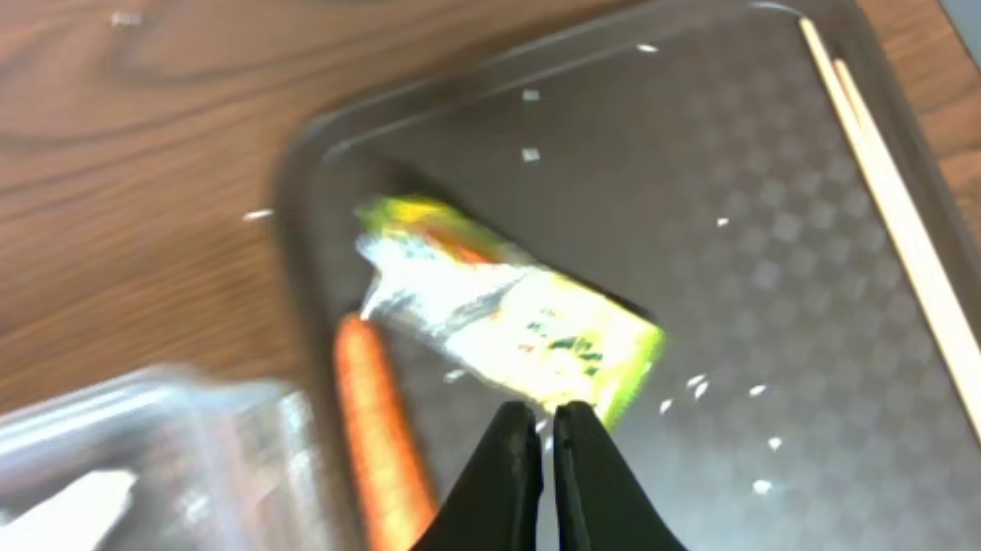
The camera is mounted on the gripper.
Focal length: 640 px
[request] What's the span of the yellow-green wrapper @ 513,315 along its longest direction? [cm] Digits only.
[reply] 14.8
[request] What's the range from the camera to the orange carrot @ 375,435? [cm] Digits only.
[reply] 27.2
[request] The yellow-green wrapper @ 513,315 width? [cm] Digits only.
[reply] 5.9
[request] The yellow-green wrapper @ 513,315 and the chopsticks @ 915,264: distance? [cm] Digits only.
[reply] 18.6
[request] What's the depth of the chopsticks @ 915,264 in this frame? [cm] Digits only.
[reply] 29.3
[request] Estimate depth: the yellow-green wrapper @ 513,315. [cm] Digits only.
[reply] 28.8
